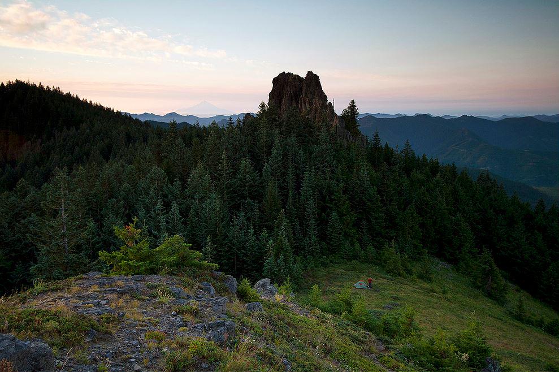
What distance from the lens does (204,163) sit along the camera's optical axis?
54500mm

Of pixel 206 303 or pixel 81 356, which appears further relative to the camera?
pixel 206 303

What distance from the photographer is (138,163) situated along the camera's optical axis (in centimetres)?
5875

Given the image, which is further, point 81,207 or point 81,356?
point 81,207

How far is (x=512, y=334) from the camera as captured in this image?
28.3 m

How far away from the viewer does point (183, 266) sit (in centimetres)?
1543

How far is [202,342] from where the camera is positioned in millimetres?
7980

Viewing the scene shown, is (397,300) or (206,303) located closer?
(206,303)

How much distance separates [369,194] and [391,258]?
13776 mm

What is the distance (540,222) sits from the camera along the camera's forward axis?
74562mm

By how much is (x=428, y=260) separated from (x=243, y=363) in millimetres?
49167

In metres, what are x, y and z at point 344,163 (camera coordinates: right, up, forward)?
(13.38, 4.71, 60.44)

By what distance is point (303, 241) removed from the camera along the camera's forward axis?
4341 centimetres

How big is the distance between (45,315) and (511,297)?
5884 cm

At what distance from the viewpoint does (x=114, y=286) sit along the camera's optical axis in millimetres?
11539

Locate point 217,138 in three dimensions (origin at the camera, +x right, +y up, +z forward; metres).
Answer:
(-14.01, 10.73, 66.75)

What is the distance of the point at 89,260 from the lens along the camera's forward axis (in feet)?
102

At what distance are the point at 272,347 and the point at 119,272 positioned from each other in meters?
9.00

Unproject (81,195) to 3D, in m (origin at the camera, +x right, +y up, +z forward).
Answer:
(-27.08, -1.27, 40.06)

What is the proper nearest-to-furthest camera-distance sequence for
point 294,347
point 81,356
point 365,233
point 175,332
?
point 81,356
point 175,332
point 294,347
point 365,233

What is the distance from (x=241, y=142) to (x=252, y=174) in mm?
12039

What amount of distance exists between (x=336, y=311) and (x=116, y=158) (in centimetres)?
7596

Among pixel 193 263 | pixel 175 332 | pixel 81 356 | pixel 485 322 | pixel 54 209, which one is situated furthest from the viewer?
pixel 54 209
